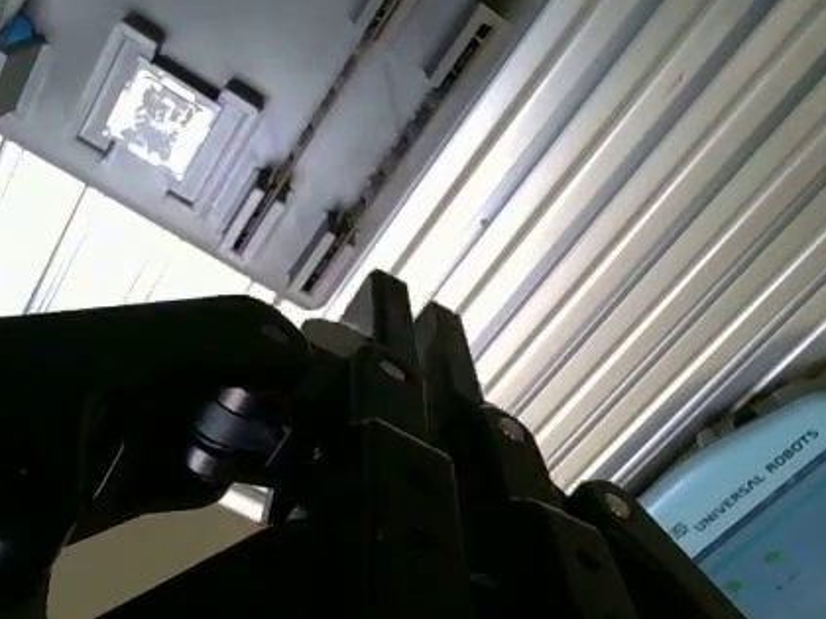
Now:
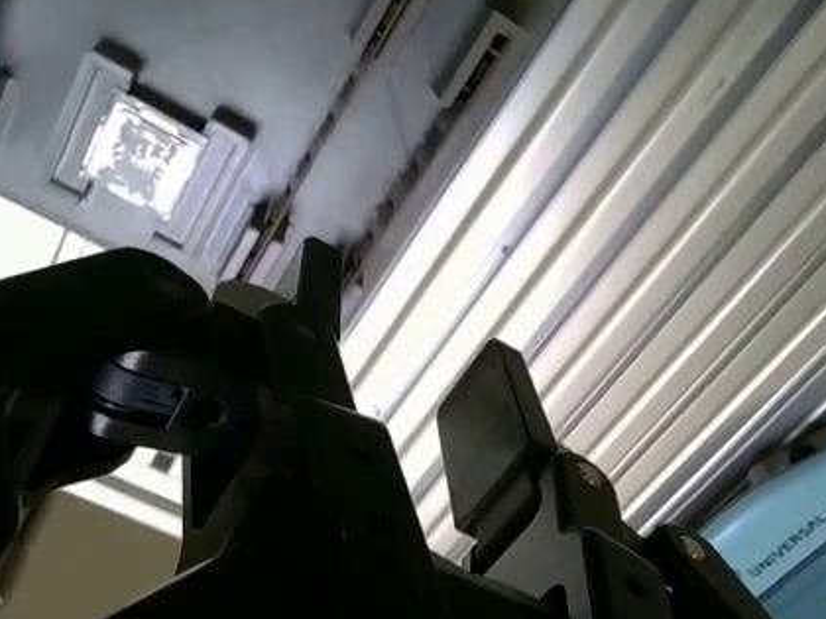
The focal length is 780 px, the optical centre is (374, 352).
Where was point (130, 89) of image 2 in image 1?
[154, 58]
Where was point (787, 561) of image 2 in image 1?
[728, 517]
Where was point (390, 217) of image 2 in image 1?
[381, 184]
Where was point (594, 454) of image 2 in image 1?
[559, 415]
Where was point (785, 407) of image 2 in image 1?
[733, 378]
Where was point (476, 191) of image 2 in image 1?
[460, 166]
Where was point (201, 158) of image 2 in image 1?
[214, 124]
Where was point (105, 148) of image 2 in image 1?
[128, 111]
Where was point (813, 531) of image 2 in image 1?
[752, 490]
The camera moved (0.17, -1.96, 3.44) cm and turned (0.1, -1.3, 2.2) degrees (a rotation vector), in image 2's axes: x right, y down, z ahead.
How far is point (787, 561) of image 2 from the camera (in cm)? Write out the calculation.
Match in image 1: (728, 517)
Lens distortion: small
With the camera's turn undone = (728, 517) rotated by (-0.1, 1.3, -2.2) degrees = (756, 506)
Shift in y = 506 - 561 = -55 px
Pixels from centre = 506 - 352 = 154 px
Depth = (focal length × move down - pixels from centre × move ahead) / shift = (780 × (-1.96) - 154 × 3.44) / (-55) = (-1528.8 - 529.76) / (-55) = -2058.56 / (-55) = 37.4 cm
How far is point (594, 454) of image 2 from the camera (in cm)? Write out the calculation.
Match in image 1: (559, 415)
Lens distortion: small
With the camera's turn undone = (559, 415) rotated by (-0.1, 1.3, -2.2) degrees = (580, 409)
Shift in y = 409 - 454 = -45 px
Pixels from centre = 409 - 352 = 57 px
Depth = (focal length × move down - pixels from centre × move ahead) / shift = (780 × (-1.96) - 57 × 3.44) / (-45) = (-1528.8 - 196.08) / (-45) = -1724.88 / (-45) = 38.3 cm
